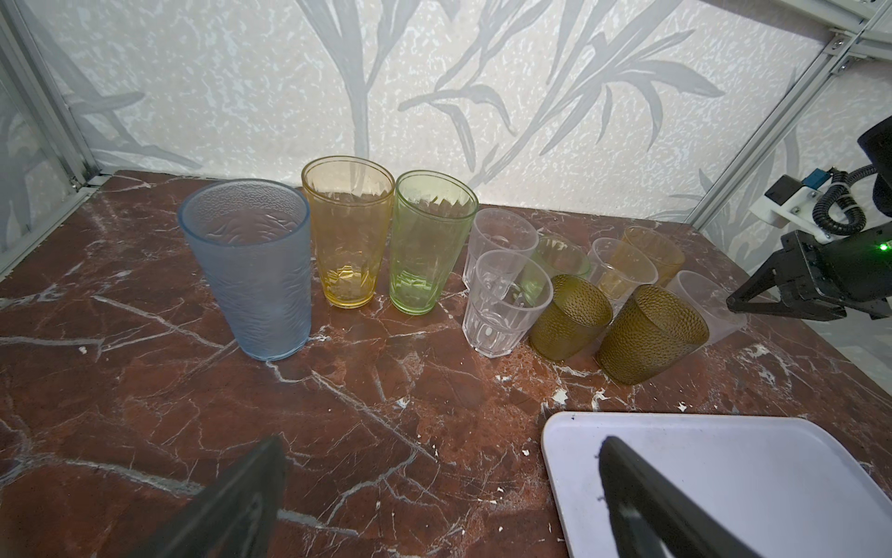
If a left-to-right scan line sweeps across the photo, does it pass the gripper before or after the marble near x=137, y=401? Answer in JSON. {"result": "after"}
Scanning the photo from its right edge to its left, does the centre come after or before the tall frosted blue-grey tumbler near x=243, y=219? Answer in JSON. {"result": "before"}
